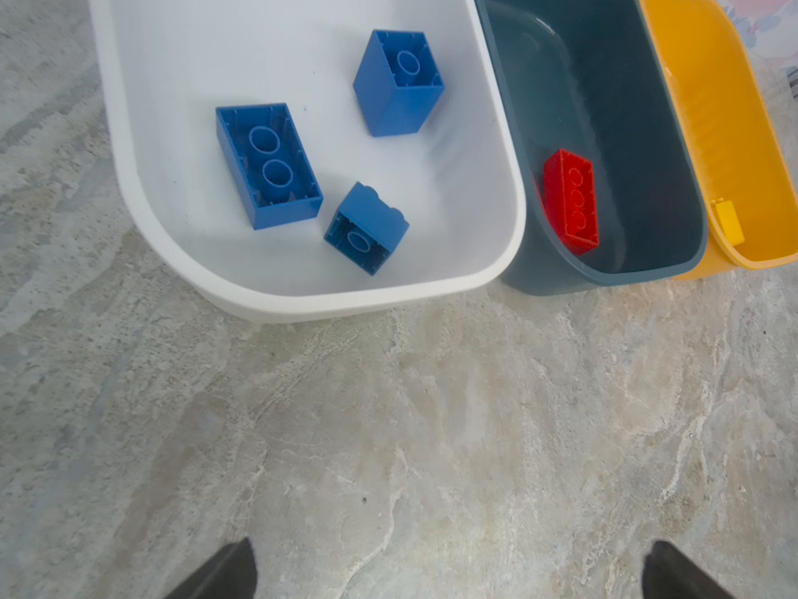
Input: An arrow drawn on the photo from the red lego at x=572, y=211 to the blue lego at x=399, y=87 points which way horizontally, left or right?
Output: Left.
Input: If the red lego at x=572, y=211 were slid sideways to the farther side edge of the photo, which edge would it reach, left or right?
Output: Left.
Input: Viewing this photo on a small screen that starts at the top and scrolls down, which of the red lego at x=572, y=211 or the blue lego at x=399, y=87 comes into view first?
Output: The blue lego.
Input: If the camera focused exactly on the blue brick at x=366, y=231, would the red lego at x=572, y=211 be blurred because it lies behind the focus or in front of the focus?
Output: Behind the focus.
